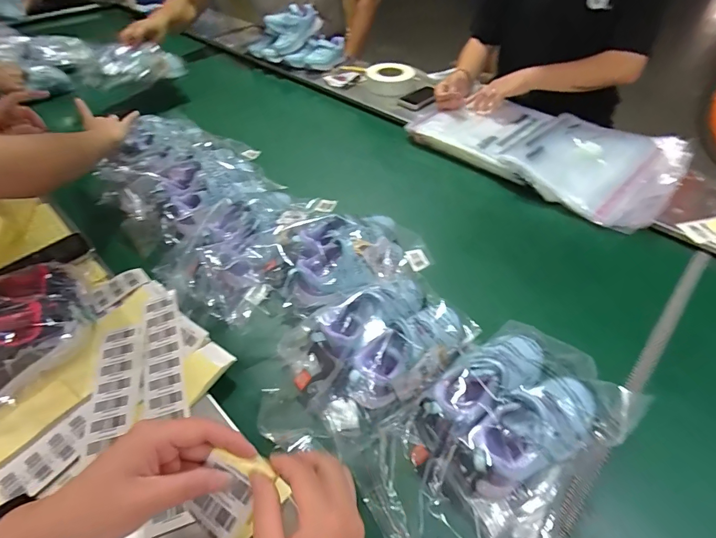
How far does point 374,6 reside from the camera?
4.451 feet

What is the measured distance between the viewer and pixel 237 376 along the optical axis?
0.545 m

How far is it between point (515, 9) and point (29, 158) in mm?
1201

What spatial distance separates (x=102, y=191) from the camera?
0.850 m

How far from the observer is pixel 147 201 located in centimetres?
76.2

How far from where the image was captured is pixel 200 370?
0.512 m

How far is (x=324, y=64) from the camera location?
1.245 metres

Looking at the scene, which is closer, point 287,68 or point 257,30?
point 287,68

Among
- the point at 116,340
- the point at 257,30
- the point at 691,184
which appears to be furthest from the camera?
the point at 257,30

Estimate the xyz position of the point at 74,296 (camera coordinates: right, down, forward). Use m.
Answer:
(-0.413, 0.039, 0.560)

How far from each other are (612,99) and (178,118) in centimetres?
112.6

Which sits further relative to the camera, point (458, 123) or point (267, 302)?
point (458, 123)

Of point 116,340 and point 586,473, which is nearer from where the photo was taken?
point 586,473

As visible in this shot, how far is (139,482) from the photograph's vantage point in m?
0.268

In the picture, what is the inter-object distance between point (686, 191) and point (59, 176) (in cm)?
109.5

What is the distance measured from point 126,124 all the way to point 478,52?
913mm

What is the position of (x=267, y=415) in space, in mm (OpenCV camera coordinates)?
(-113, 183, 480)

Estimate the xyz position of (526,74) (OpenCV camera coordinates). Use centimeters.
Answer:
(40.5, -46.9, 92.7)

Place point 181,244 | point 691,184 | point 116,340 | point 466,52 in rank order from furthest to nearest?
point 466,52, point 691,184, point 181,244, point 116,340

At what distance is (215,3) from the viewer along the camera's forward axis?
1.421m

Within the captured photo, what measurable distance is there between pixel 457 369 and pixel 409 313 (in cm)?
10.7

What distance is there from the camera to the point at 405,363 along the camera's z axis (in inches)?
19.17

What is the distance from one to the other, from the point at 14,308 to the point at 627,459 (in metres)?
0.972
